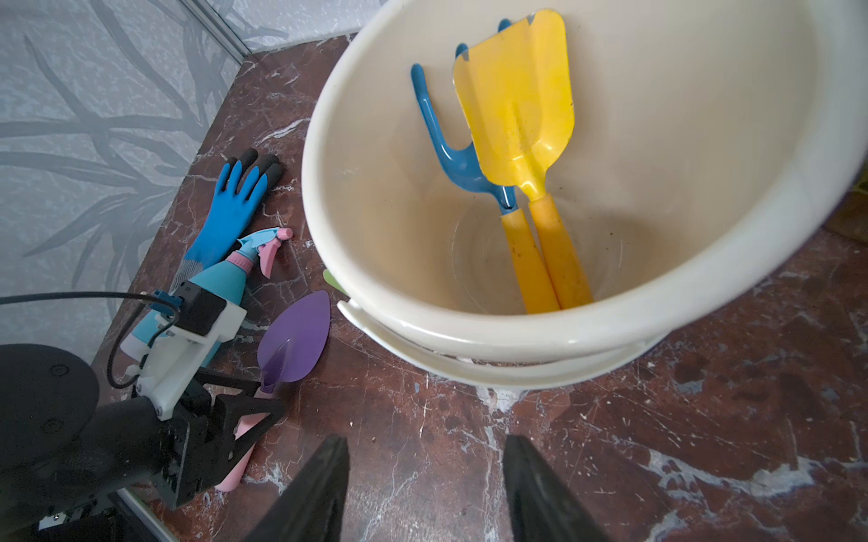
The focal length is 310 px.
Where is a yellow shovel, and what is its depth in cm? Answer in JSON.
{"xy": [511, 74], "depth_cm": 19.0}
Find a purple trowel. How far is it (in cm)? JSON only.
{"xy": [294, 341], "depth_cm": 33.5}
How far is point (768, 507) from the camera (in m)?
0.19
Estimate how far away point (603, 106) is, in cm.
21.9
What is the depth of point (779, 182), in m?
0.09
